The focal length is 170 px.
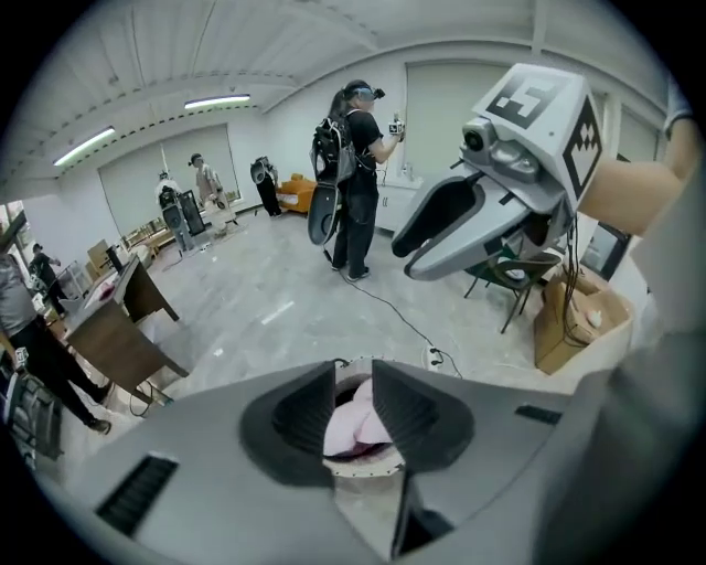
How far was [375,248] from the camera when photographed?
2.175 metres

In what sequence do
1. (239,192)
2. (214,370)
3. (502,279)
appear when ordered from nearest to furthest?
(214,370) < (502,279) < (239,192)

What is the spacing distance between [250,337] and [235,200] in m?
4.884

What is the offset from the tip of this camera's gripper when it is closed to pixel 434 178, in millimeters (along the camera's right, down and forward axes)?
(66, -149, 21)

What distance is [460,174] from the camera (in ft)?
0.361

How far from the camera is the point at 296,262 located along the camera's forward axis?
1959 millimetres

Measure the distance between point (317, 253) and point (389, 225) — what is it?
1.080m

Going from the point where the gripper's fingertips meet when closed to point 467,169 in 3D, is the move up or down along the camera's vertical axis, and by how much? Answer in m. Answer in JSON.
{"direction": "up", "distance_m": 0.146}

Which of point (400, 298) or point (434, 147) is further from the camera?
point (434, 147)

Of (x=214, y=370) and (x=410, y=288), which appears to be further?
(x=410, y=288)

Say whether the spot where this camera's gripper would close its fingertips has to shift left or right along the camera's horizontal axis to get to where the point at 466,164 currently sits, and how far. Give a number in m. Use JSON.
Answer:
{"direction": "right", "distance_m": 0.087}

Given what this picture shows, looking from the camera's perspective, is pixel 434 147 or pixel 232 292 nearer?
pixel 232 292

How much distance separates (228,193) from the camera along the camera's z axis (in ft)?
12.820

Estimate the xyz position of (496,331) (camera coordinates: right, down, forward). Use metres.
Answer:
(1.191, 0.421, 1.104)

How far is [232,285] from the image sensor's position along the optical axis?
1.637 metres

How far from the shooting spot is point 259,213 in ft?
13.074

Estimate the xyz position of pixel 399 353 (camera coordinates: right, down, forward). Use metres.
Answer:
(0.309, 0.488, 1.045)

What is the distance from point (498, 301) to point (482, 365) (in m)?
0.815

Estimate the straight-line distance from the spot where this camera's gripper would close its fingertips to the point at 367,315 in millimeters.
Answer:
1230

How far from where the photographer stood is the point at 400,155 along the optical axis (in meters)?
2.076

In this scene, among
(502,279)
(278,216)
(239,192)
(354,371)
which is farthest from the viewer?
(239,192)

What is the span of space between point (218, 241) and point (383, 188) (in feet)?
10.305

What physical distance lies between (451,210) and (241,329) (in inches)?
60.50

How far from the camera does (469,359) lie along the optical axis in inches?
37.78

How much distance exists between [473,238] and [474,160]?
0.072 metres

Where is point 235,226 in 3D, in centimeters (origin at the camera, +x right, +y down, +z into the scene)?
(-275.0, -126.8, 329.8)

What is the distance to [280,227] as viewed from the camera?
296.2 cm
